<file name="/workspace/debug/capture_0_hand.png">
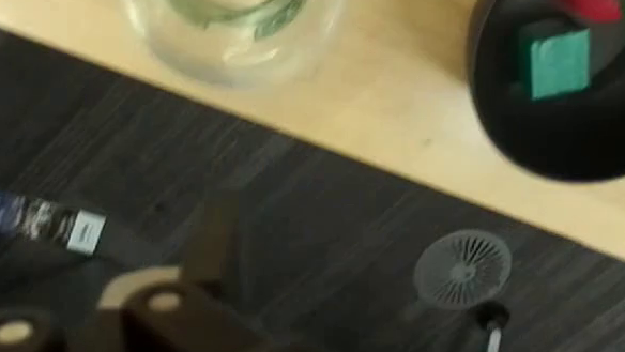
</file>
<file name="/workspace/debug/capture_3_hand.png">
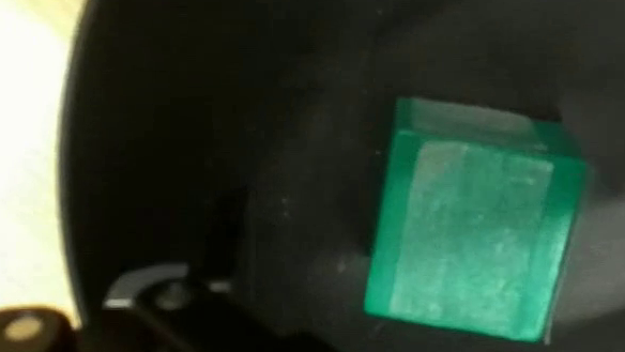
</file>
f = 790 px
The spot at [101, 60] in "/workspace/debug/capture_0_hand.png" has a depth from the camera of 1.6 feet.
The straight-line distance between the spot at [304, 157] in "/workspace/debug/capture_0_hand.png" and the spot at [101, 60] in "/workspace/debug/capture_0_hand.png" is 3.0 feet.
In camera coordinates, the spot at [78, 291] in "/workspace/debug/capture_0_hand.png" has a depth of 4.8 feet.
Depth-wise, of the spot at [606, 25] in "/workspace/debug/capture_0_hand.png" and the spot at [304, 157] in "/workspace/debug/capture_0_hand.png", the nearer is the spot at [606, 25] in "/workspace/debug/capture_0_hand.png".
